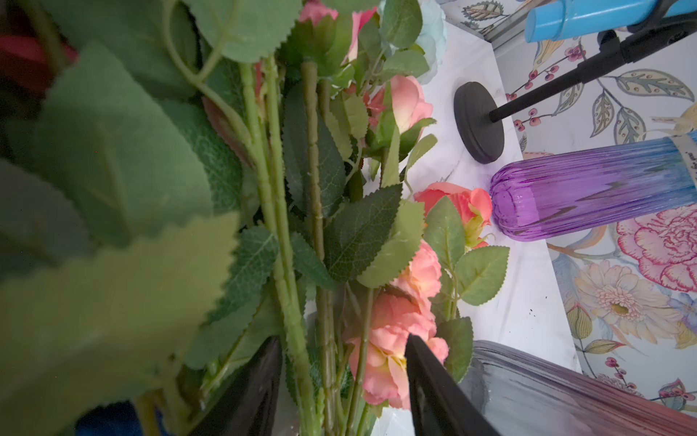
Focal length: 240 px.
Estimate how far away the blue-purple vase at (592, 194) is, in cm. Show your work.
Actual size ~ 8.3 cm
Edges: (584, 150), (599, 225)
Apparent size = sqrt((599 - 584)**2 + (225 - 150)**2) = 76 px
Distance = focal length * actual size / apparent size = 240 * 8.3 / 76 = 26.2 cm
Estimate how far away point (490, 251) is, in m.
0.195
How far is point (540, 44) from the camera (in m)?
0.460
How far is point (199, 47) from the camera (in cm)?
6.7
